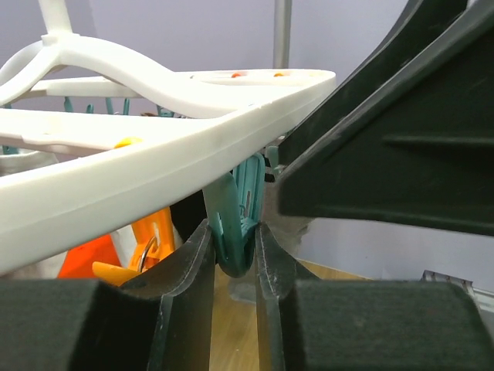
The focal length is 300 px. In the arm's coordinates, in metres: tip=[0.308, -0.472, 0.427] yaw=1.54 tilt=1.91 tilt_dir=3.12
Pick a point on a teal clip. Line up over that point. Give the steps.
Teal clip: pixel (235, 224)
Where the gripper would land: (236, 227)
Error right in the picture: about 0.001 m
Error up in the picture: about -0.022 m
Picture right, in the arm's axes = (cos(yaw), sin(yaw)) = (cos(1.54), sin(1.54)) = (0.031, 1.000)
Picture up, in the arm's axes = (-sin(yaw), cos(yaw)) = (-1.000, 0.031)
Move = error right * picture right + error up * picture up = 0.001 * (0.031, 1.000) + (-0.022) * (-1.000, 0.031) = (0.022, 0.000) m
Goal = tip + move = (0.308, -0.472) + (0.022, 0.000) = (0.330, -0.472) m
Length of the move = sqrt(0.022^2 + 0.000^2) = 0.022 m
Lined up before moving (within 0.02 m)? 0.022 >= 0.02, so no
